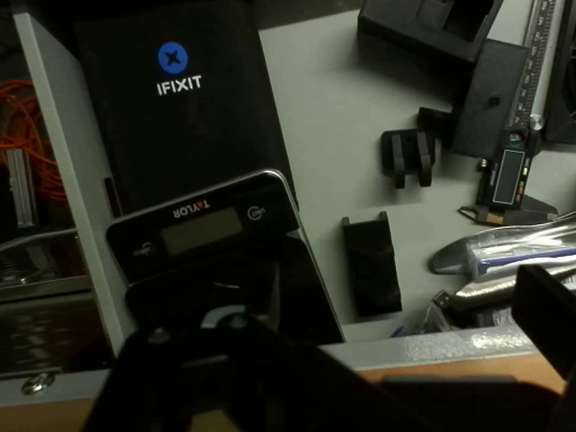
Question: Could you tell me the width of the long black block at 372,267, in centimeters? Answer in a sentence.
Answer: Edge to edge, the long black block at 372,267 spans 3.9 cm.

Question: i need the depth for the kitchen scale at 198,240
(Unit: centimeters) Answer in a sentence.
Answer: Seen from the camera, the kitchen scale at 198,240 lies at a depth of 34.4 cm.

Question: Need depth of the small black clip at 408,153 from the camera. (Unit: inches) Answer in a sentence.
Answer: The z-distance from the camera to the small black clip at 408,153 is 13.1 in.

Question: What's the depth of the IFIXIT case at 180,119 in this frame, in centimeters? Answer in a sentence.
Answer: In camera coordinates, the IFIXIT case at 180,119 has a depth of 32.8 cm.

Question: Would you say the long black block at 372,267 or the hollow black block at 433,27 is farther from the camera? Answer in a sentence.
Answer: Looking at the long black block at 372,267 and the hollow black block at 433,27, the one further back is the long black block.

